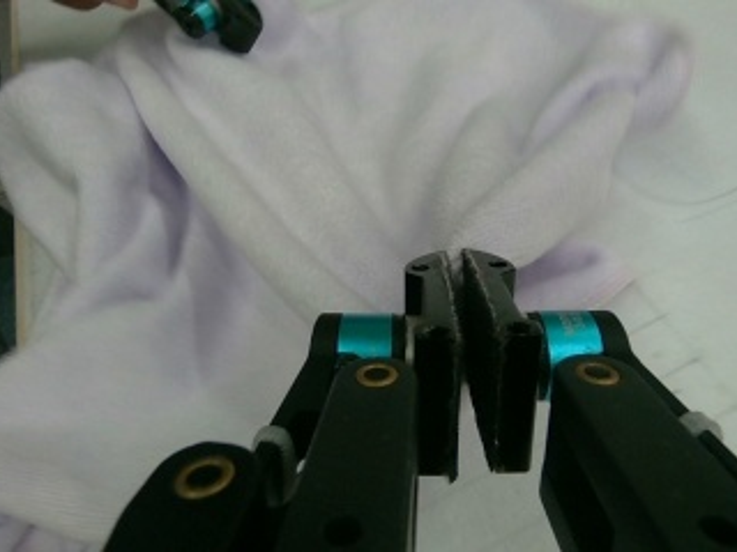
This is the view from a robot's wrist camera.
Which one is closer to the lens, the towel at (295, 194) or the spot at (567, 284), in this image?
spot at (567, 284)
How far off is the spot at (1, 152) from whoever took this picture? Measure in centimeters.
24.0
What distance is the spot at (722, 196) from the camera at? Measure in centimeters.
21.2
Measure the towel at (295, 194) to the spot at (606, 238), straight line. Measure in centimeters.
13.8
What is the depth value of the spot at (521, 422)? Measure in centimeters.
7.9
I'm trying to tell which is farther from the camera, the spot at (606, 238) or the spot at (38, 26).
spot at (38, 26)
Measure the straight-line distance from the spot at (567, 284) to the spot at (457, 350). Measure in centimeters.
13.5
